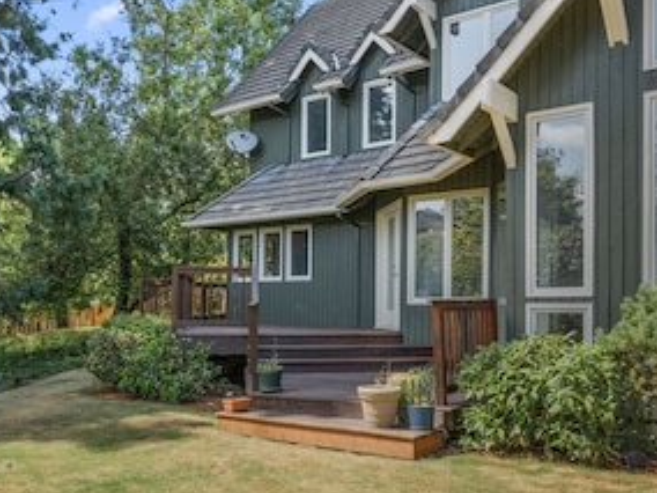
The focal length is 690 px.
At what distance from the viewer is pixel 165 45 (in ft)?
82.2

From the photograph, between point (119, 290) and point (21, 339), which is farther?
point (119, 290)

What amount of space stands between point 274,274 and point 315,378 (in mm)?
5543

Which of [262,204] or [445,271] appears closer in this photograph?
[445,271]

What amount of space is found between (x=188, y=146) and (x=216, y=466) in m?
18.1

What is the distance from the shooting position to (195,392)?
10514 millimetres

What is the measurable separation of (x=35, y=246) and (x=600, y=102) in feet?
58.5

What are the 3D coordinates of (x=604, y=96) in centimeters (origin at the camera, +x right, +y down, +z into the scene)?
(292, -158, 791)

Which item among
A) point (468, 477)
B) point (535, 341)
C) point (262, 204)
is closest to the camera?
point (468, 477)

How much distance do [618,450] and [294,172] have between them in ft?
34.5

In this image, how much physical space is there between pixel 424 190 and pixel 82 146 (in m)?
13.5

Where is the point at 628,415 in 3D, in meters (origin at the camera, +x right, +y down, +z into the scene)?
(2.94, 1.69, 7.06)

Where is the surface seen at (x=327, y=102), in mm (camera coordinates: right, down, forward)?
(-85, -3197, 16079)

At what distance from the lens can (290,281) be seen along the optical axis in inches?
604

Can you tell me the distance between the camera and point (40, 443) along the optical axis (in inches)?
303

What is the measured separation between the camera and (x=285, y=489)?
5918mm

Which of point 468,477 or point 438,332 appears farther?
point 438,332

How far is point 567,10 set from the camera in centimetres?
827

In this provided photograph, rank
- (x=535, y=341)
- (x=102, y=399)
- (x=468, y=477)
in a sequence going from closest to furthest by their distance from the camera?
(x=468, y=477) → (x=535, y=341) → (x=102, y=399)

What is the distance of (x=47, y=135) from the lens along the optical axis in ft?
42.9

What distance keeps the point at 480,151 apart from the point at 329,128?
248 inches

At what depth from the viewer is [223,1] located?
25312 millimetres

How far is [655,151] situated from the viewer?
7.54 meters
